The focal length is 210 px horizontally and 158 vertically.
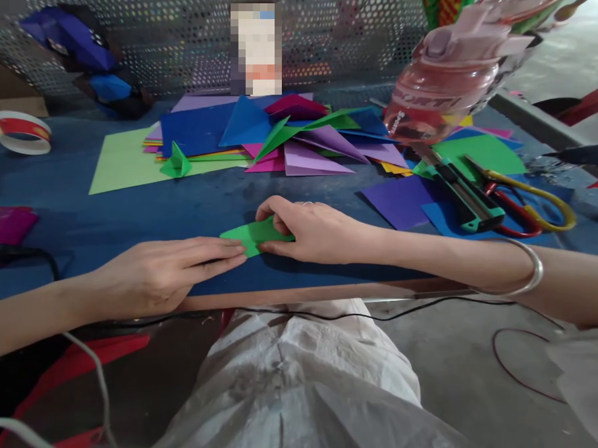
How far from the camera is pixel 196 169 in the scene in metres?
0.319

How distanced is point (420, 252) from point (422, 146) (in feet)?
0.810

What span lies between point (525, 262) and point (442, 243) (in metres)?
0.059

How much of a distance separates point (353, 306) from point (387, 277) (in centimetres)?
26.3

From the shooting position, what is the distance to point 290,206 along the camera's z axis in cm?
20.5

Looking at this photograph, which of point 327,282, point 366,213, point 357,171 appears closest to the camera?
point 327,282

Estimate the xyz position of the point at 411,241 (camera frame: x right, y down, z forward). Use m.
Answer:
(0.086, 0.018, 0.165)

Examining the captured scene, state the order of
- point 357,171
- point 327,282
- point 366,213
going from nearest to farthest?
point 327,282, point 366,213, point 357,171

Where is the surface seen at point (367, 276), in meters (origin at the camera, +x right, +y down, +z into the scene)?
(0.071, 0.074, 0.223)

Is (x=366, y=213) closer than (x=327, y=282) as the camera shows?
No

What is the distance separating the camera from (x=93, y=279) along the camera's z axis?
16.4cm

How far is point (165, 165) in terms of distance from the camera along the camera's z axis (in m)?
0.313

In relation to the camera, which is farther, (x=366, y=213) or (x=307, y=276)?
(x=366, y=213)

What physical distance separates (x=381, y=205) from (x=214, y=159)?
274 mm

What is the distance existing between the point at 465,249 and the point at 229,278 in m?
0.210

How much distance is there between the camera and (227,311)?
561mm

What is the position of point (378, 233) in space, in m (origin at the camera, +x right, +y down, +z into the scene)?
(0.064, 0.010, 0.173)

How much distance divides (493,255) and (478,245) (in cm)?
1.3

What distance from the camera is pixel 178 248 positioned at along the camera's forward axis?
0.592ft

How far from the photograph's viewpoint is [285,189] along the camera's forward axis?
0.293m

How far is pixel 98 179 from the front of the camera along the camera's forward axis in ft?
1.011

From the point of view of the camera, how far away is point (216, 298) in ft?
0.682
